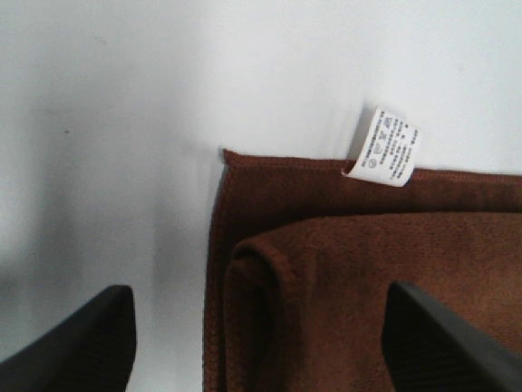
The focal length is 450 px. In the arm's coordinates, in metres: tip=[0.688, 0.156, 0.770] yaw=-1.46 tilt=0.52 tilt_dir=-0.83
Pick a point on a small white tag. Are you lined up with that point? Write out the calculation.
Small white tag: at (384, 146)
Going straight down, the gripper lands at: (230, 295)
Offset right in the picture: about 0.075 m
Offset up in the picture: about 0.049 m
Picture right, in the arm's axes = (cos(yaw), sin(yaw)) = (cos(-1.46), sin(-1.46)) = (0.111, -0.994)
Picture up, in the arm's axes = (-sin(yaw), cos(yaw)) = (0.994, 0.111)
Move = offset right * picture right + offset up * picture up = 0.075 * (0.111, -0.994) + 0.049 * (0.994, 0.111) = (0.057, -0.069) m
New position = tip + move = (0.688, 0.156) + (0.057, -0.069) = (0.745, 0.087) m
Distance to move = sqrt(0.057^2 + (-0.069)^2) = 0.089 m
Lined up (within 0.02 m)? 0.089 >= 0.02, so no
